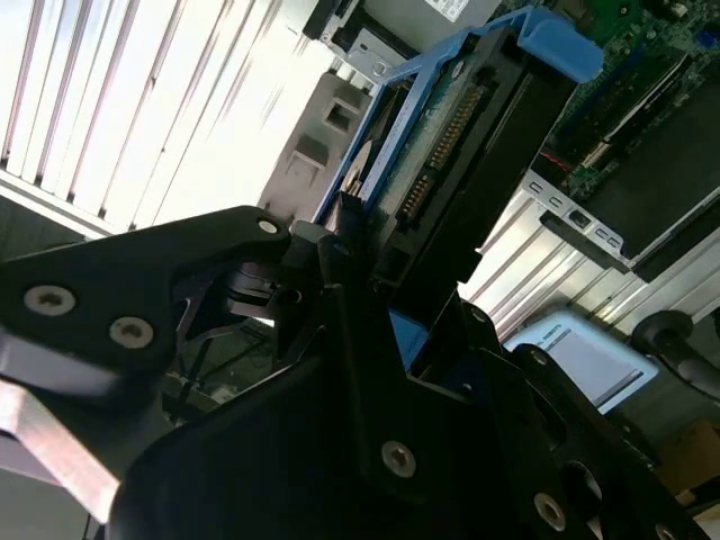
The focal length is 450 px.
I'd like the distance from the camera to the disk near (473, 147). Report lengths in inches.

4.3 inches

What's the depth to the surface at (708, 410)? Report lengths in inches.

74.6 inches

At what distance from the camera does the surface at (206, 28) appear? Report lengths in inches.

17.8 inches

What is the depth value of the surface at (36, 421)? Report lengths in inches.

2.5 inches

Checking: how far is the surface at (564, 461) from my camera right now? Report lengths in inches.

3.7 inches

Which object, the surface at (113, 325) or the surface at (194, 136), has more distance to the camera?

the surface at (194, 136)

